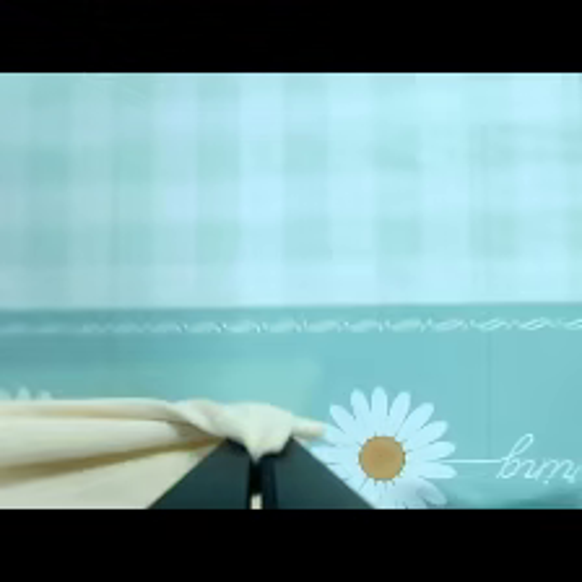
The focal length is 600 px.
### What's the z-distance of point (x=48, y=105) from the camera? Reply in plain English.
Around 0.580 m.

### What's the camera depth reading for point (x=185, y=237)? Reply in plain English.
Approximately 0.550 m.

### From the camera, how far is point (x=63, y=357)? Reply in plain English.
Close to 0.548 m.

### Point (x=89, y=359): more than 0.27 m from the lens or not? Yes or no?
yes

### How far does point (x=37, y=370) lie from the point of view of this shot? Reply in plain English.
0.550 m.

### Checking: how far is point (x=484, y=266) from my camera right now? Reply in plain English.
About 0.533 m.

